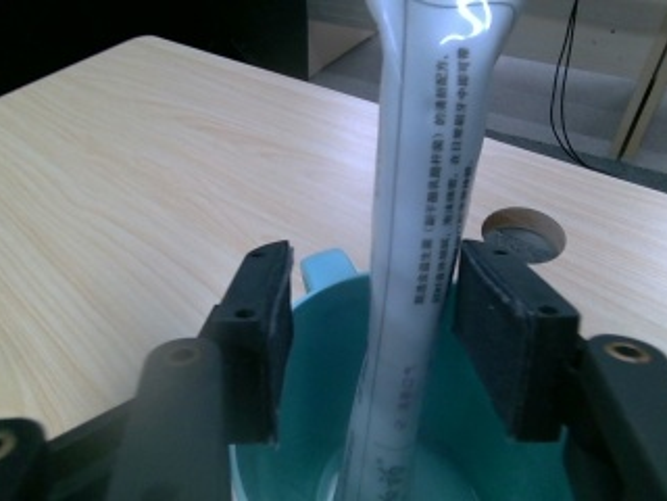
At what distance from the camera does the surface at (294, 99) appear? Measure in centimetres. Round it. Roughly 43 cm from the viewpoint.
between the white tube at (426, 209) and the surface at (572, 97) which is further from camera The surface at (572, 97) is the farther one.
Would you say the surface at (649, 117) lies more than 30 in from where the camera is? Yes.
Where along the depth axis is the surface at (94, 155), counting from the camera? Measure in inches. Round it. 16 in from the camera.
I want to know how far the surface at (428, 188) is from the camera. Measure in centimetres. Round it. Its depth is about 8 cm.
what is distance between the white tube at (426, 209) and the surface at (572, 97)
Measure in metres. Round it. ~1.42 m
